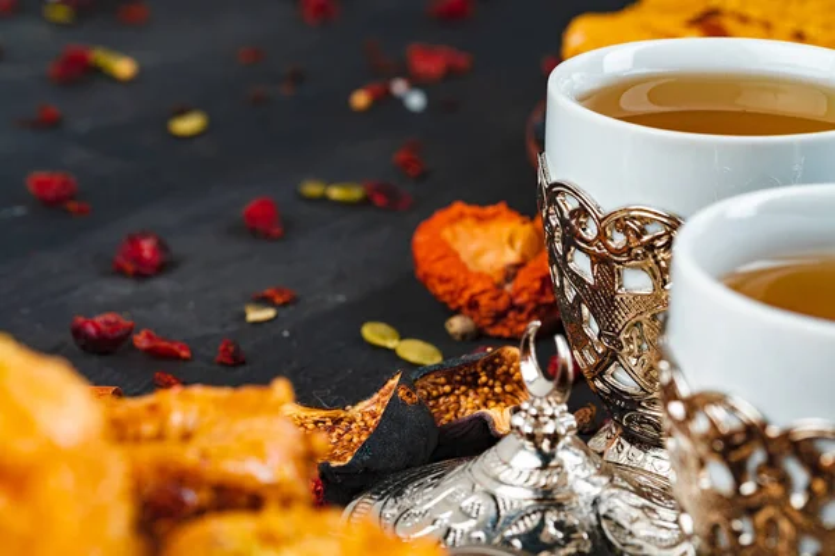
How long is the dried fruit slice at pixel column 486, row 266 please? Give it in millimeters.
35 millimeters
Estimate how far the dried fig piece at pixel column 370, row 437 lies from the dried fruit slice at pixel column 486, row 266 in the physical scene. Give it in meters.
0.082 meters
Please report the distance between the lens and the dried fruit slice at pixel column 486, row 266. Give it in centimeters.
39.0 centimeters
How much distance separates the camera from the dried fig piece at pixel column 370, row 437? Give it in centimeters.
31.7 centimeters
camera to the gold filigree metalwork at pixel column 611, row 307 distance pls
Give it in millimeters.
314 millimeters
